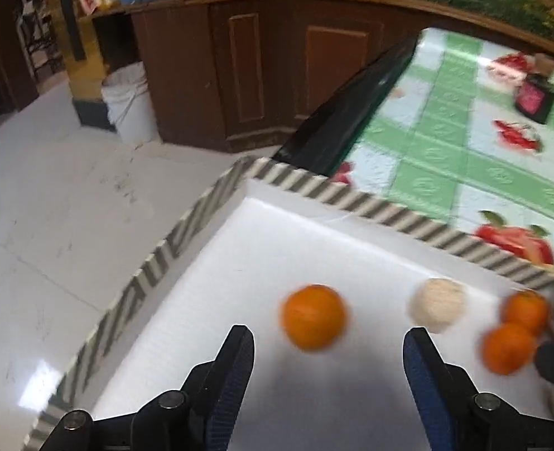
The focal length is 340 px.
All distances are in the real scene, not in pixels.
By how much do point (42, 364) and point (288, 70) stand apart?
4.787ft

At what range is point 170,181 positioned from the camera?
149.9 centimetres

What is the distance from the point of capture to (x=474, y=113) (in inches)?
14.12

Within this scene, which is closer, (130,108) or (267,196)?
(267,196)

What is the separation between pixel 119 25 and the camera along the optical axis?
1.502 m

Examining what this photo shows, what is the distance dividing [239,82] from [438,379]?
4.776 ft

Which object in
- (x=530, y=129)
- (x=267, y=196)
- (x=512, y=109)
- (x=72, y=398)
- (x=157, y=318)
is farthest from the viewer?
(x=512, y=109)

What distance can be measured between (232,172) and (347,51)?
1.177 meters

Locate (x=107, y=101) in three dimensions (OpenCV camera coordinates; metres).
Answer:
(-0.900, -0.647, 1.564)

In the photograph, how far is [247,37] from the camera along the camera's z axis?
1216 mm

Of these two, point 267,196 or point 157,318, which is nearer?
point 157,318

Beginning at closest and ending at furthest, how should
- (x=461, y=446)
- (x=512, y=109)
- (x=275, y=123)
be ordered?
(x=461, y=446)
(x=512, y=109)
(x=275, y=123)

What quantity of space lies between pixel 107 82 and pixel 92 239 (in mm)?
858

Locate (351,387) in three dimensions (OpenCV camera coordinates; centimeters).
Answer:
(3.6, 8.2, 15.9)

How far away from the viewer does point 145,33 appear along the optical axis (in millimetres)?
1243

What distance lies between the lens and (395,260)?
0.210 metres

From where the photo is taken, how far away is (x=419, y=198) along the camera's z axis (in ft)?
0.856

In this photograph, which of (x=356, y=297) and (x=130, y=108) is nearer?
(x=356, y=297)

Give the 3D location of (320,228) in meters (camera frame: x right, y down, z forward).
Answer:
(0.029, 0.002, 0.227)

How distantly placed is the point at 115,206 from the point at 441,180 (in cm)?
144.5

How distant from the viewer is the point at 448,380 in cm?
7.7

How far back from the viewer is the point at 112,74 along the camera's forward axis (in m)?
1.603

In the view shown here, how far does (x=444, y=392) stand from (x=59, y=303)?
4.528 feet
